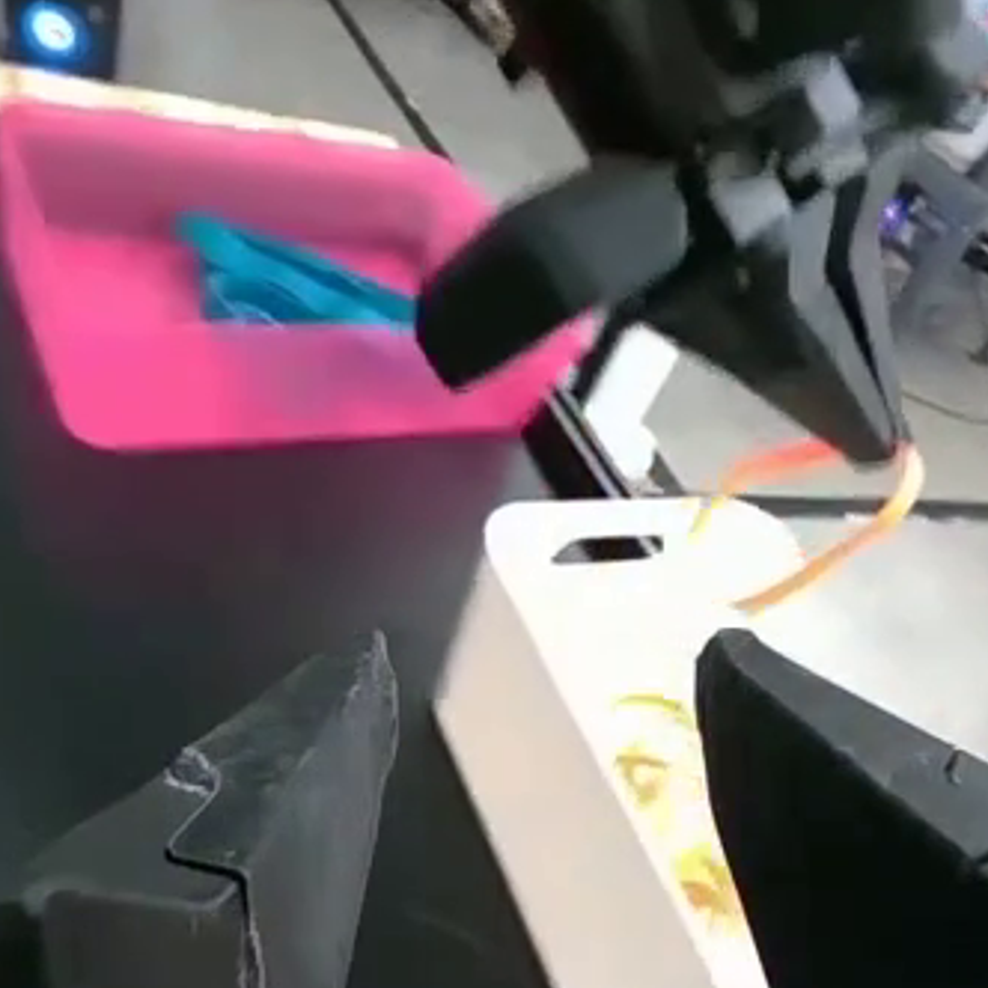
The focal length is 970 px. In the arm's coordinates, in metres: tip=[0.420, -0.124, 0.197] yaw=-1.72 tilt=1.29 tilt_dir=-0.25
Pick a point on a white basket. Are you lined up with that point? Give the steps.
White basket: pixel (682, 980)
Spot straight below the gripper: below the image
Error right in the image ≈ 0.091 m
Error up in the image ≈ 0.044 m
Image right, in the arm's axes = (cos(yaw), sin(yaw)) = (cos(-1.72), sin(-1.72)) = (-0.149, -0.989)
Image up, in the arm's axes = (-sin(yaw), cos(yaw)) = (0.989, -0.149)
Move = error right · image right + error up · image up = 0.091 · (-0.149, -0.989) + 0.044 · (0.989, -0.149) = (0.030, -0.097) m
Target = tip + move = (0.420, -0.124) + (0.030, -0.097) = (0.450, -0.221) m
Distance to move = √(0.030² + (-0.097)²) = 0.102 m
Lined up (within 0.02 m)? 0.102 ≥ 0.02, so no
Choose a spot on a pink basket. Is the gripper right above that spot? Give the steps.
Pink basket: pixel (171, 382)
Spot straight below the gripper: below the image
Error right in the image ≈ -0.083 m
Error up in the image ≈ 0.257 m
Image right, in the arm's axes = (cos(yaw), sin(yaw)) = (cos(-1.72), sin(-1.72)) = (-0.149, -0.989)
Image up, in the arm's axes = (-sin(yaw), cos(yaw)) = (0.989, -0.149)
Move = error right · image right + error up · image up = -0.083 · (-0.149, -0.989) + 0.257 · (0.989, -0.149) = (0.267, 0.044) m
Target = tip + move = (0.420, -0.124) + (0.267, 0.044) = (0.687, -0.080) m
Distance to move = √(0.267² + 0.044²) = 0.271 m
Lined up (within 0.02 m)? 0.271 ≥ 0.02, so no
